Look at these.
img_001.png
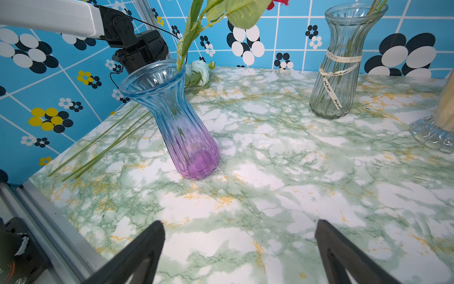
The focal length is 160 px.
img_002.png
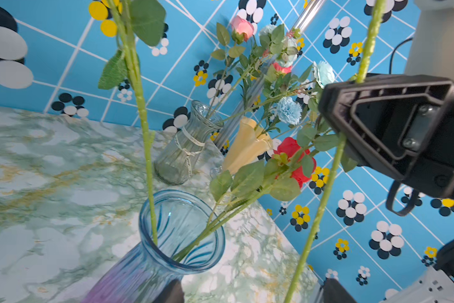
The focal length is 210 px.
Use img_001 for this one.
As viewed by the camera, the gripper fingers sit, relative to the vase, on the right.
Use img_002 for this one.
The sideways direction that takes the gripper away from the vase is right.
